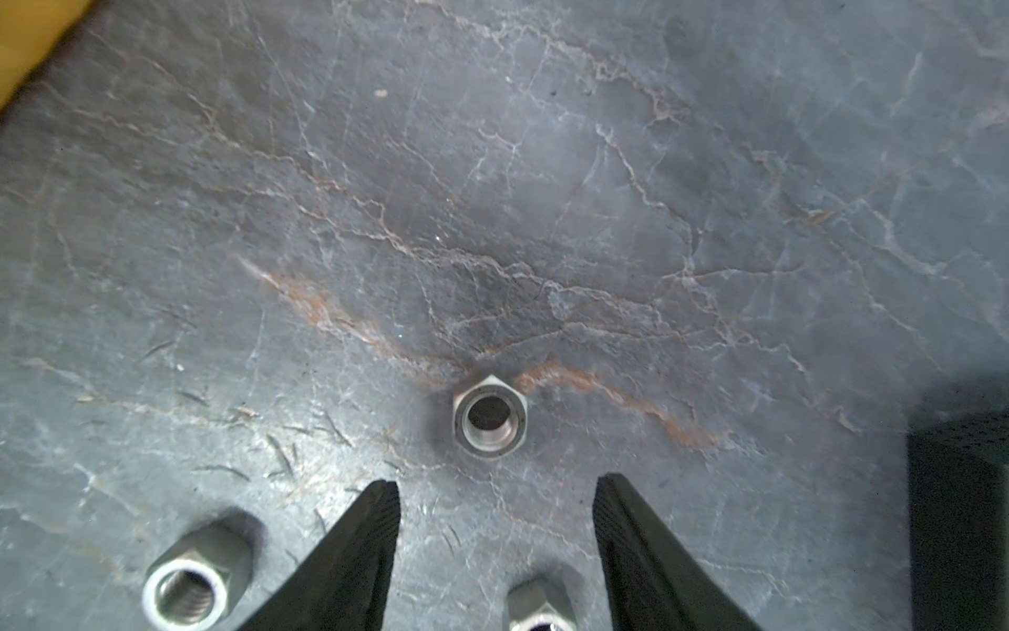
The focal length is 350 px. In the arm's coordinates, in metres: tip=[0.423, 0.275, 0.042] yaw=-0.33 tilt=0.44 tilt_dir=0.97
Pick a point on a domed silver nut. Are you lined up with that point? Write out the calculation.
Domed silver nut: at (488, 408)
Where the gripper would land: (489, 461)
Offset right in the image ≈ -0.001 m
Offset up in the image ≈ 0.018 m
Image right, in the arm's axes = (cos(yaw), sin(yaw)) = (cos(-0.33), sin(-0.33)) = (0.946, -0.324)
Image up, in the arm's axes = (-sin(yaw), cos(yaw)) = (0.324, 0.946)
Move = offset right × image right + offset up × image up = -0.001 × (0.946, -0.324) + 0.018 × (0.324, 0.946) = (0.005, 0.017) m
Goal = tip + move = (0.423, 0.275) + (0.005, 0.017) = (0.428, 0.292) m
Distance to move = √(0.005² + 0.017²) = 0.018 m
Lined up (within 0.02 m)? 0.018 < 0.02, so yes
